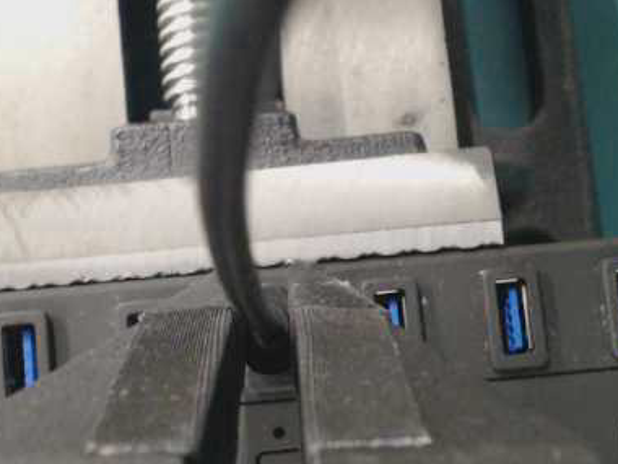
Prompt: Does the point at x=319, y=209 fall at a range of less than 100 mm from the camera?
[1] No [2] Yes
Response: [1]

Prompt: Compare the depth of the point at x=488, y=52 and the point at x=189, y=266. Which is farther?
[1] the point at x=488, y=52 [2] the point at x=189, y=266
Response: [1]

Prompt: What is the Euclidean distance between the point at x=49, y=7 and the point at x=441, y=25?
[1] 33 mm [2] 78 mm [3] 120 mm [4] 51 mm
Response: [2]

